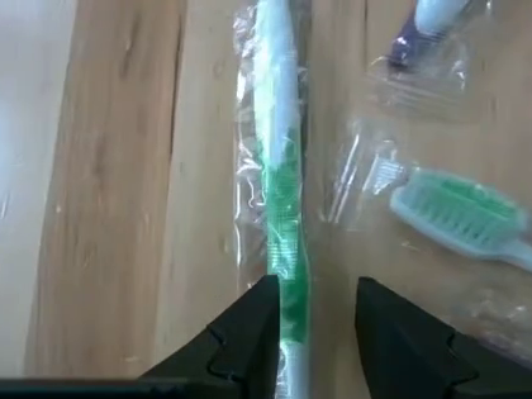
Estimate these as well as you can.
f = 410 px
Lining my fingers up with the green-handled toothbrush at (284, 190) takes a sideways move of 0.9 centimetres left.
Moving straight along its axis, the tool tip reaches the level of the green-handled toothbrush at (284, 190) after 1.3 centimetres.
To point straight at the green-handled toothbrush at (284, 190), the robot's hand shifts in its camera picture up.
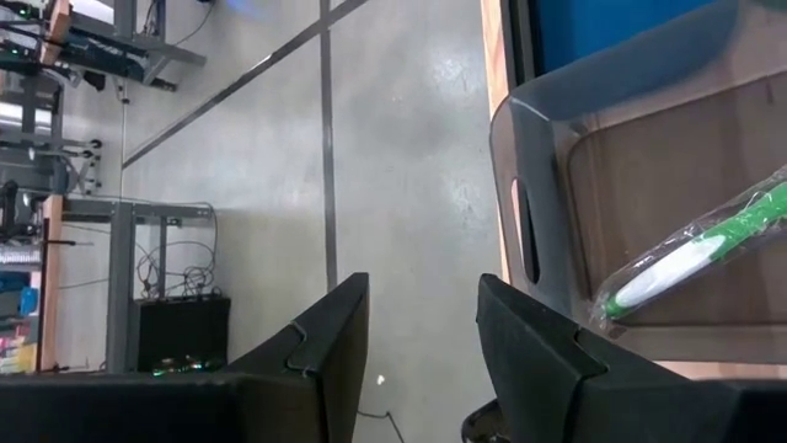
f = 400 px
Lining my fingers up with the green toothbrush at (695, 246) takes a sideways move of 14.3 centimetres right.
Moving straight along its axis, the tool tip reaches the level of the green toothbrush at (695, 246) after 9.0 centimetres.
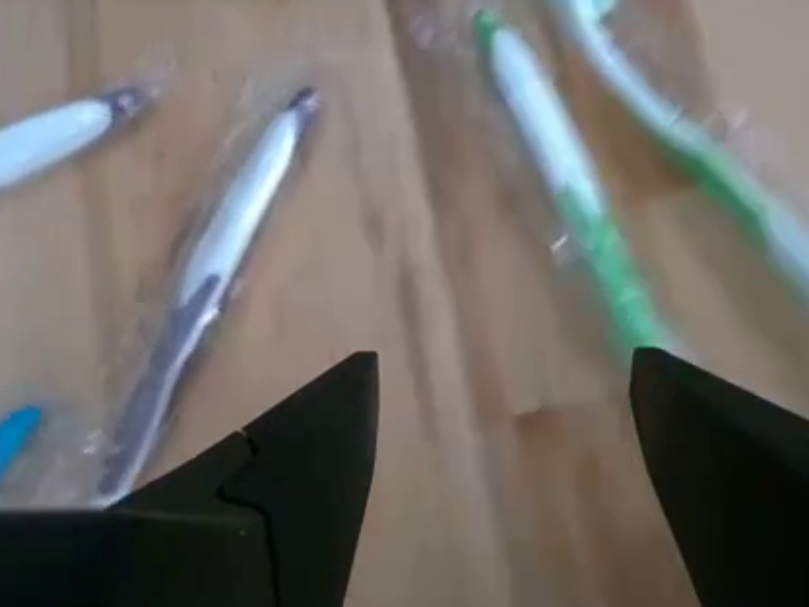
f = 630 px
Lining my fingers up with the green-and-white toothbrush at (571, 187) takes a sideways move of 2.0 centimetres right.
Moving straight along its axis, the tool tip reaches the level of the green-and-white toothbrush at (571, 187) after 7.0 centimetres.
